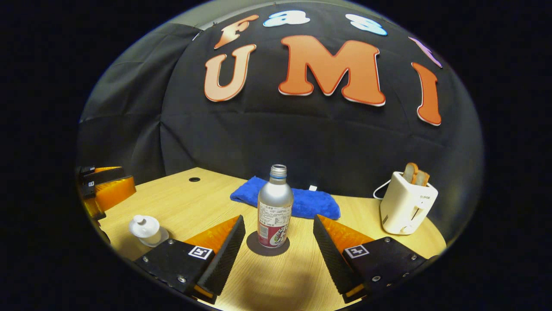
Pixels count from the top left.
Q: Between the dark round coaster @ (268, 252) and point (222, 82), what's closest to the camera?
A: The dark round coaster @ (268, 252)
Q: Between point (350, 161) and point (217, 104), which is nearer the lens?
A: Point (350, 161)
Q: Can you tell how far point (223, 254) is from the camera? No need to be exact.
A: 7 cm
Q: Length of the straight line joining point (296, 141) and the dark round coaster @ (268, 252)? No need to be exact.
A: 39 cm
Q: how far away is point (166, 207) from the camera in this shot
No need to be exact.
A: 31 cm
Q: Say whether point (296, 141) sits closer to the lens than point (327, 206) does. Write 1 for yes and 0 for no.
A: 0
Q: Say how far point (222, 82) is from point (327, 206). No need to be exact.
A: 69 cm
